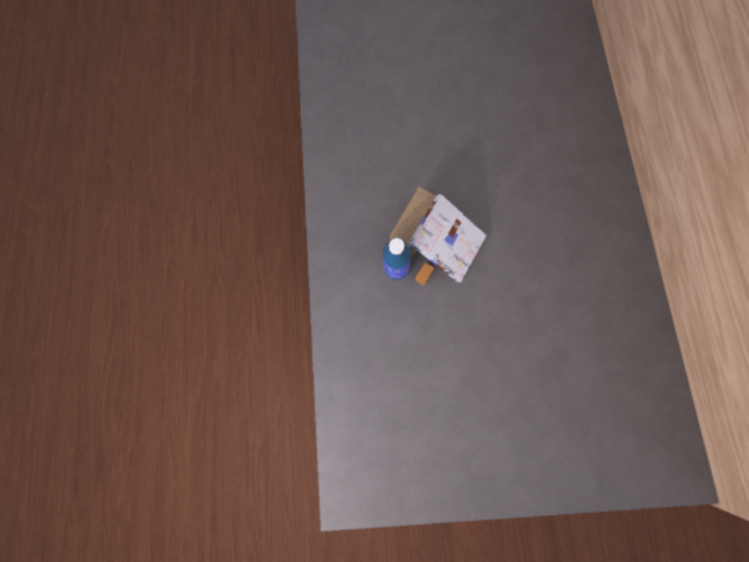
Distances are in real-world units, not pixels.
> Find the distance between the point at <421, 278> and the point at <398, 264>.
11 centimetres
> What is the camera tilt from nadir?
13 deg
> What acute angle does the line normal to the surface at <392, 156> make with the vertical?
0 deg
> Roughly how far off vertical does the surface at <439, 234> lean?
55 deg
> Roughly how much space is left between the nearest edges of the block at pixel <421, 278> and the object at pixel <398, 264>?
2 centimetres
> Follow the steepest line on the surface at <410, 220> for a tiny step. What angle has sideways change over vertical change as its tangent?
90 deg
